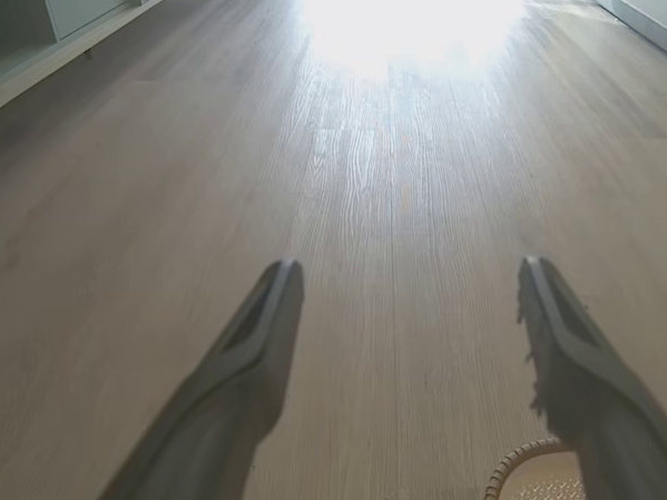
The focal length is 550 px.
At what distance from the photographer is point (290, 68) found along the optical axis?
66.36 inches

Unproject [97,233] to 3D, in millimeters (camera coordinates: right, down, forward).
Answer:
(-407, -32, 1028)

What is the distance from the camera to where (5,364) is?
2.602 ft

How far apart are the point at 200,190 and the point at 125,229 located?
163 millimetres

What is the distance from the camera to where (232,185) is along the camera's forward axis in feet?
3.719

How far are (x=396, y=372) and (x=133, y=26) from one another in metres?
1.857

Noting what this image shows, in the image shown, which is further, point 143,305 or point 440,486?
point 143,305

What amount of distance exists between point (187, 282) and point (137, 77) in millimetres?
991

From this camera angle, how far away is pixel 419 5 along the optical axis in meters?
2.342

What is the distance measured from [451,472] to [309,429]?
6.93 inches

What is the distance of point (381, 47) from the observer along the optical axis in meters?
1.843

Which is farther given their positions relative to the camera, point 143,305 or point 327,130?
point 327,130

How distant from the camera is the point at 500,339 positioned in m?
0.764

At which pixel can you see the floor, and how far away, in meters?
[388,103], 1.455 meters

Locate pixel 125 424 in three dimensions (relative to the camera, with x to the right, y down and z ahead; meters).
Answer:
(-0.242, 0.205, 0.705)

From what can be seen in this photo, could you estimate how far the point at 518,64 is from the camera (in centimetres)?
169.0

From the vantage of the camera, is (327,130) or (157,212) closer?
(157,212)

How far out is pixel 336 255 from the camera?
0.938 m
